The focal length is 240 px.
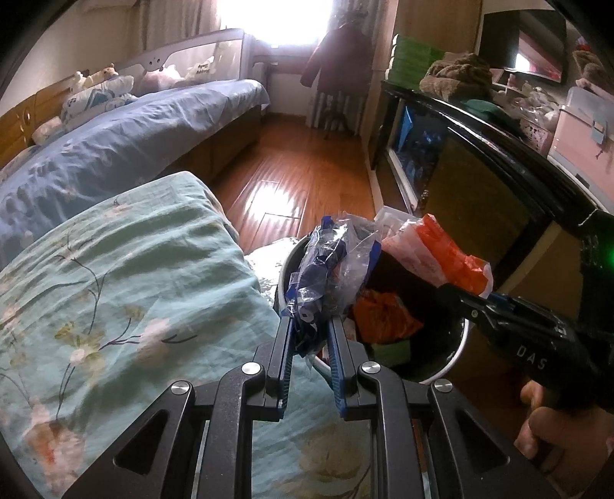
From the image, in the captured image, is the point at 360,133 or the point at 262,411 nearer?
the point at 262,411

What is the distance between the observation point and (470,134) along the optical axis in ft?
1.070

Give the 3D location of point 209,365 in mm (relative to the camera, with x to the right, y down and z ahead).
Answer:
(-67, 66, 140)

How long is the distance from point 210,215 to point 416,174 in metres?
0.699

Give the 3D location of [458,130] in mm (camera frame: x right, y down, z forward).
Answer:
(307, -278, 370)

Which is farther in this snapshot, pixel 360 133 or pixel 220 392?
pixel 360 133

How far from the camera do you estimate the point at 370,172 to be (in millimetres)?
1356

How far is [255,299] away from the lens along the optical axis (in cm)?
17.7

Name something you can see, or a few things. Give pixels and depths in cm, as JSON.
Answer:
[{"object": "crinkly blue wrapper", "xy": [329, 268], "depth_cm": 12.3}]

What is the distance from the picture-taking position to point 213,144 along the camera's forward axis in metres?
0.965

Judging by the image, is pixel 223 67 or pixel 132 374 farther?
pixel 223 67

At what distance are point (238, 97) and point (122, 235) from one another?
1.204 metres

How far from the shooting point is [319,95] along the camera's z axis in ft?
5.827

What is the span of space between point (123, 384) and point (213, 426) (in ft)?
0.425

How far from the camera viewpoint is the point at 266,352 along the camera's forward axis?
8.8 centimetres

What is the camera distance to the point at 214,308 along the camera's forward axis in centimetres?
16.5

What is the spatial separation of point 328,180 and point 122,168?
110.4 cm

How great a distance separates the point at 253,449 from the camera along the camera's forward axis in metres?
0.109
